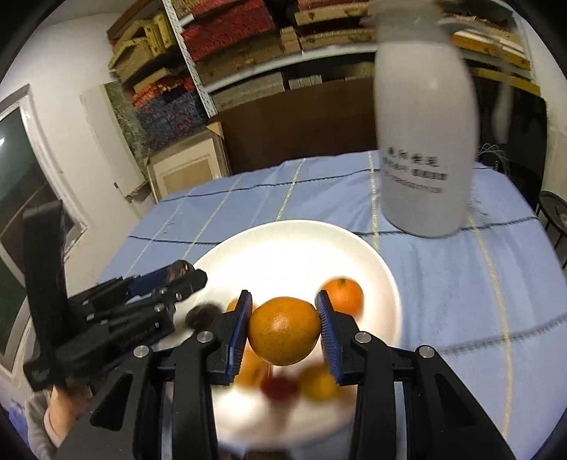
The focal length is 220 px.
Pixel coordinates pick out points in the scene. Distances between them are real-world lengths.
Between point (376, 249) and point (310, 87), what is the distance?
891 mm

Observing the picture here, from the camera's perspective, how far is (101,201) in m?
0.978

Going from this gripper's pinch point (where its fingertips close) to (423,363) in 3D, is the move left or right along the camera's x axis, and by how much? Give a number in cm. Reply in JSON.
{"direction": "right", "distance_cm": 4.6}

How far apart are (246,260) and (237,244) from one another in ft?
0.085

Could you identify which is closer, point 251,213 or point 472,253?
point 472,253

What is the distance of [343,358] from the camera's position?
6.5cm

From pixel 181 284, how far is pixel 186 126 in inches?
52.16

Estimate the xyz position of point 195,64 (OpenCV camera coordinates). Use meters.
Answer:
(-0.466, -0.919, 0.776)

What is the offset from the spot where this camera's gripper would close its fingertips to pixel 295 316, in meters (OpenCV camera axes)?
(0.003, -0.003, -0.034)

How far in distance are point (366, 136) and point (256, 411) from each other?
1.061 metres

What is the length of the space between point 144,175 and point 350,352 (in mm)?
1638

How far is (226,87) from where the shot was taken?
905 mm

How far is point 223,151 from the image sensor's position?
1046 millimetres

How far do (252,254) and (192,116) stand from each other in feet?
3.955

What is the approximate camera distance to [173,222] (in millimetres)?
483

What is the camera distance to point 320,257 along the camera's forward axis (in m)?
0.261

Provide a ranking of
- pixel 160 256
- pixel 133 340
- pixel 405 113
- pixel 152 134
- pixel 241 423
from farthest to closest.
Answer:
pixel 152 134 > pixel 160 256 > pixel 405 113 > pixel 241 423 > pixel 133 340

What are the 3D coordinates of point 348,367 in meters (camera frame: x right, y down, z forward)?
(0.021, 0.041, 0.061)

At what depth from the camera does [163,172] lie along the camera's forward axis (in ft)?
3.935

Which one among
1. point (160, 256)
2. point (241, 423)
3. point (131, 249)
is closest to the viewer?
point (241, 423)

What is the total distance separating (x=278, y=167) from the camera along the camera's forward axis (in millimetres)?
500

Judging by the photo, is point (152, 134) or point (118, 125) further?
point (152, 134)

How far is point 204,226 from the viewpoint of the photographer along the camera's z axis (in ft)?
1.388

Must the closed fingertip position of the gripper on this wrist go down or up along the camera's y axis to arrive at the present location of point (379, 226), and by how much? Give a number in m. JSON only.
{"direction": "up", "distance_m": 0.057}

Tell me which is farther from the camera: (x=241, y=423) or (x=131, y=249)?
(x=131, y=249)

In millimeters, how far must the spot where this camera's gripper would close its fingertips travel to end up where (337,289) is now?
71

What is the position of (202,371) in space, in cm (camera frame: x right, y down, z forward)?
(-2.6, 4.1, 5.6)
